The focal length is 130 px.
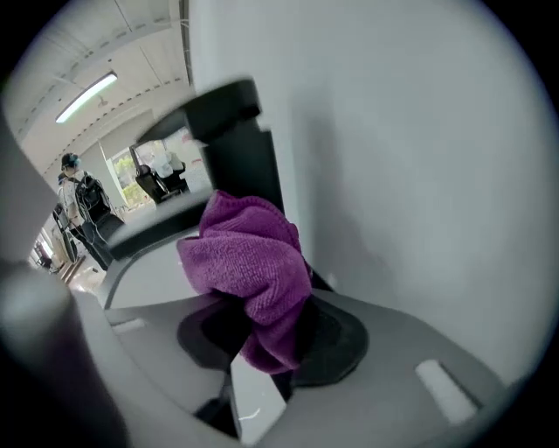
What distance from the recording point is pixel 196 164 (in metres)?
0.999

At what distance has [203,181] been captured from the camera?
1047 mm

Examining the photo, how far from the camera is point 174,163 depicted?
1.741m

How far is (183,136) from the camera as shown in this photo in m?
0.862

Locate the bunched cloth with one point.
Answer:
[252,263]

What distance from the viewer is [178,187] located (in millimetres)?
1854

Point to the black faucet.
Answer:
(232, 153)
